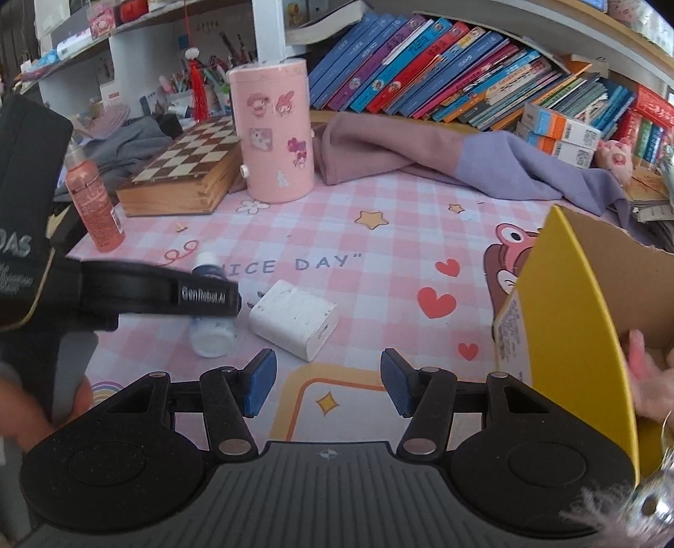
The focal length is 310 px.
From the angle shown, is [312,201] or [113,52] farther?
[113,52]

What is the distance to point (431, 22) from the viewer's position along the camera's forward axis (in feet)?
1.15

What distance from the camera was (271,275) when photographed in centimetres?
27.9

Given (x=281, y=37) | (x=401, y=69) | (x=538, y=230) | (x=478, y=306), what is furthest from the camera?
(x=401, y=69)

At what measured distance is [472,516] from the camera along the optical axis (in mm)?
37

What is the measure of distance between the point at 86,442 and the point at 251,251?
0.27 meters

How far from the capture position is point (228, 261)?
0.29 metres

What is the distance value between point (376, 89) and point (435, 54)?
122 millimetres

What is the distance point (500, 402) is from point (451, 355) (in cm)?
15.6

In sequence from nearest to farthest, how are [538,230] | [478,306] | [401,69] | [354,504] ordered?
1. [354,504]
2. [478,306]
3. [538,230]
4. [401,69]

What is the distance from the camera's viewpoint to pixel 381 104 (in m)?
0.48

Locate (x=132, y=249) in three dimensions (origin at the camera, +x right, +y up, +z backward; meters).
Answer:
(-0.227, 0.036, -0.316)

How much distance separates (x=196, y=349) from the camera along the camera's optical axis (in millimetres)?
209

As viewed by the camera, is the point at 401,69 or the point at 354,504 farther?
the point at 401,69

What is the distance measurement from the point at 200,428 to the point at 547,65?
661 millimetres

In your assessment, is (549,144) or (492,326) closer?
(492,326)

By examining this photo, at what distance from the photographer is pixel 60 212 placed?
0.38 m

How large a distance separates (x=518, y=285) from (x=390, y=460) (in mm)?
185

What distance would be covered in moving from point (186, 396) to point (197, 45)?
0.89 m

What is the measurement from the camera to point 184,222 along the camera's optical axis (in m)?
0.35

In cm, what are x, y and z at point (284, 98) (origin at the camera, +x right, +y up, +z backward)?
(-4.2, 18.4, -27.7)

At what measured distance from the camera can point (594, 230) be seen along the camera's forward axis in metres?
0.14

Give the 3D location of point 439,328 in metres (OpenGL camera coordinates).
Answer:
(0.088, -0.037, -0.233)
